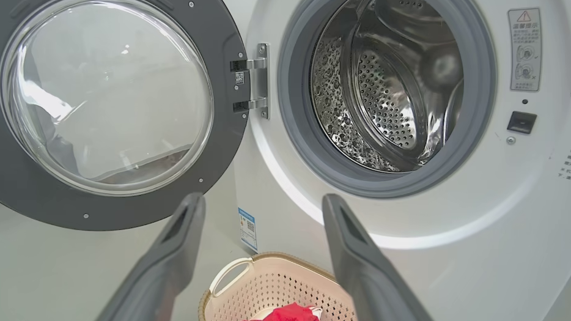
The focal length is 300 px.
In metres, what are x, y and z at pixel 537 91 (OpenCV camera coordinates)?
(0.256, -0.070, 0.341)

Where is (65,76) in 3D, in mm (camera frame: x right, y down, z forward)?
(-302, -117, 392)

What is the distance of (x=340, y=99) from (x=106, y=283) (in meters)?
0.719

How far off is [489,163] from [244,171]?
45.7cm

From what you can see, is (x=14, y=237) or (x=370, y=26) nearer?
(x=370, y=26)

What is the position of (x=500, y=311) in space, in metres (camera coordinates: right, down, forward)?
(0.280, 0.197, 0.397)

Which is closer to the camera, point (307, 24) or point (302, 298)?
point (307, 24)

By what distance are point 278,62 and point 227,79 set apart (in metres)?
0.096

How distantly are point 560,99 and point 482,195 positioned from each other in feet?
0.418

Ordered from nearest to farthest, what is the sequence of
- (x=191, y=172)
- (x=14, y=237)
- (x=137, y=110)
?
(x=137, y=110), (x=191, y=172), (x=14, y=237)

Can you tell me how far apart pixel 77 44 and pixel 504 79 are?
0.520 metres

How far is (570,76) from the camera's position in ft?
1.022

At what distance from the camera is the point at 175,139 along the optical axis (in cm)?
51.1

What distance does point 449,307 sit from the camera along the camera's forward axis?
443 mm

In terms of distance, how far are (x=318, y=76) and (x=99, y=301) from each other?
70.7 centimetres

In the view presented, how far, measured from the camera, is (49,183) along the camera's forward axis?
1.342ft

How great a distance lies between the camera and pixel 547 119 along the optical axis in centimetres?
33.6

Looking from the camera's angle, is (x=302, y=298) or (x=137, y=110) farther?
(x=302, y=298)

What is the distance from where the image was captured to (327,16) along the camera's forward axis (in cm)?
51.1

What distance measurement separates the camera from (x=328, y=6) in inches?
19.23

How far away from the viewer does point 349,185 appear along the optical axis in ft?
1.735

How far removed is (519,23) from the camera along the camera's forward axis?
13.34 inches

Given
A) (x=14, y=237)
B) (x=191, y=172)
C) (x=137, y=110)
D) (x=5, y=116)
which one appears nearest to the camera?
(x=5, y=116)
